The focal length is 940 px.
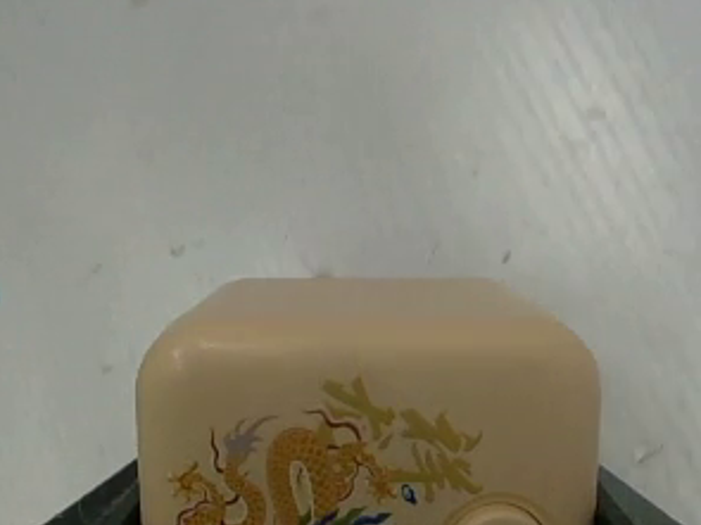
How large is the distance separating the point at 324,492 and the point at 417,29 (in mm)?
136

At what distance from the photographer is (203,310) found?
0.121m

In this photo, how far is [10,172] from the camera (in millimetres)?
236

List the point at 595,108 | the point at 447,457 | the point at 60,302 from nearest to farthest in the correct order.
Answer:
1. the point at 447,457
2. the point at 595,108
3. the point at 60,302

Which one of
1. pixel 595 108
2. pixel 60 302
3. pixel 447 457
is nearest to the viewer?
pixel 447 457

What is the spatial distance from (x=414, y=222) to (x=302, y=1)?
0.060m

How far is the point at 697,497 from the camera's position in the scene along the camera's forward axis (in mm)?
178

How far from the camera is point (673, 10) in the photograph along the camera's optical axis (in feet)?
0.660

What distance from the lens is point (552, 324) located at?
110 millimetres

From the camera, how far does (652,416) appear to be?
0.184m

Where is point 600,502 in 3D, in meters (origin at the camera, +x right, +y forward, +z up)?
(0.032, 0.115, -0.030)

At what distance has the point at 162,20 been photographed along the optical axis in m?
0.234

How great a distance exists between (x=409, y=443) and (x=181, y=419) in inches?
1.03

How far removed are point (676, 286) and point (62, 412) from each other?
0.459ft

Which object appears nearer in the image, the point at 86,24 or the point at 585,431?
the point at 585,431

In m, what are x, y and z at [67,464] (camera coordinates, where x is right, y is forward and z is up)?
(-0.066, 0.215, -0.047)

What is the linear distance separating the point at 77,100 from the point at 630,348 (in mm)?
144

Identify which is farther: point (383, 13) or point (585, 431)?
point (383, 13)

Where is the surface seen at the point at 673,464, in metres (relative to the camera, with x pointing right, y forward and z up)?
(0.064, 0.181, -0.040)

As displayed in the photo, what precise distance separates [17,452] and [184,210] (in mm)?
69

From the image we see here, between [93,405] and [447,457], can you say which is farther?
[93,405]

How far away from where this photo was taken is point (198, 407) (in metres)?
0.106

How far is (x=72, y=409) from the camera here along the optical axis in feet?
0.714
